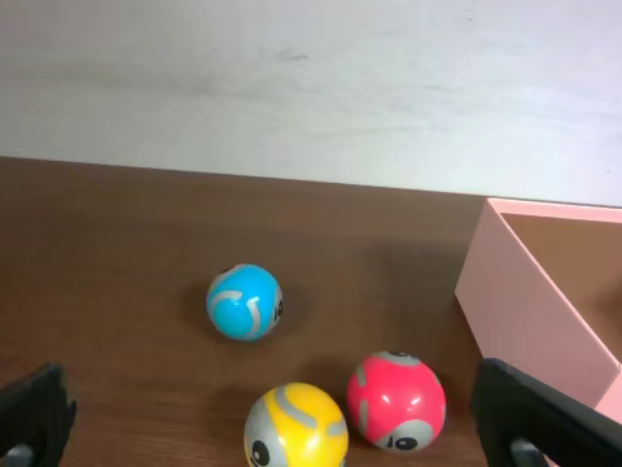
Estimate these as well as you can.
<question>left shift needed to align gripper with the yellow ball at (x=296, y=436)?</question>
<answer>No.</answer>
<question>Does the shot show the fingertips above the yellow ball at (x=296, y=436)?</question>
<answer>Yes.</answer>
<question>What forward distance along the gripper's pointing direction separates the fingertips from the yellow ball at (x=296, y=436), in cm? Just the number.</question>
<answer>8.0</answer>
